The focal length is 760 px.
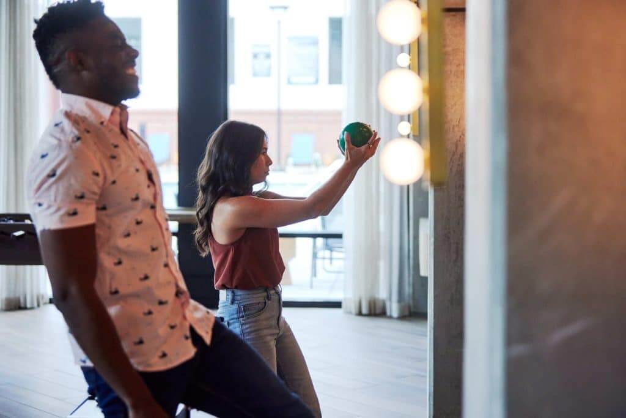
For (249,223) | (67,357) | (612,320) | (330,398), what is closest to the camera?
(612,320)

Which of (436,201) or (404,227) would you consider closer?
(436,201)

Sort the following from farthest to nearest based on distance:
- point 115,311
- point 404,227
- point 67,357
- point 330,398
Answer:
1. point 404,227
2. point 67,357
3. point 330,398
4. point 115,311

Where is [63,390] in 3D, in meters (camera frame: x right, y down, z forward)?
(-1.20, 0.87, 3.67)

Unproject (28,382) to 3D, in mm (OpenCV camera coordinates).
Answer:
(-1413, 862, 3789)

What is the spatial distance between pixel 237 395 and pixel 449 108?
4.26 feet

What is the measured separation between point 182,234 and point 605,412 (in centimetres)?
512

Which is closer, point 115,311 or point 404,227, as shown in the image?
point 115,311

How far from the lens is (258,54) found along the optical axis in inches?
234

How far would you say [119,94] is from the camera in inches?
56.5

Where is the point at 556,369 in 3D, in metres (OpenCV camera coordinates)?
(0.31, 0.21, 0.98)

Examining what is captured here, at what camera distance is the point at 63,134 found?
1322 millimetres

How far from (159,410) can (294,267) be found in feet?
15.7

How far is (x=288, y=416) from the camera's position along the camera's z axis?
1.54 meters

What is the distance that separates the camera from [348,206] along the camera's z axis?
5641 millimetres

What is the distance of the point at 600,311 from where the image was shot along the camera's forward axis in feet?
3.23

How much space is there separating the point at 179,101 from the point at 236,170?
12.3 ft

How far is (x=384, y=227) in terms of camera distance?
5574 mm

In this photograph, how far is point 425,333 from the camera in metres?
5.03

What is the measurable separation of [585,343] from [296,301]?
4.97 m

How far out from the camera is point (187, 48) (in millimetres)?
5871

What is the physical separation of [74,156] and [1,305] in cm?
494

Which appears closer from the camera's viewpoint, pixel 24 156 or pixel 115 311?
pixel 115 311
